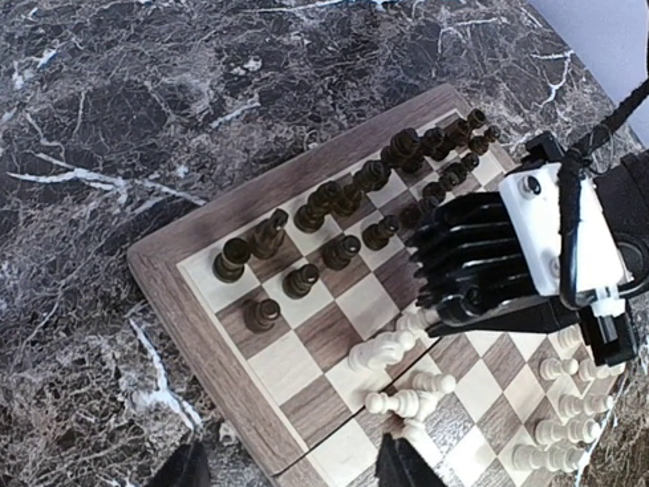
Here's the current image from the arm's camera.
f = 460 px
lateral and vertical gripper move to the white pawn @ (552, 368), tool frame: 18.9 cm right; 12.1 cm down.
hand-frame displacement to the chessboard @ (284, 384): 0.2 cm left; 8.4 cm down; 11.2 cm forward.
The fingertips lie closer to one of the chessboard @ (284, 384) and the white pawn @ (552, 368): the chessboard.
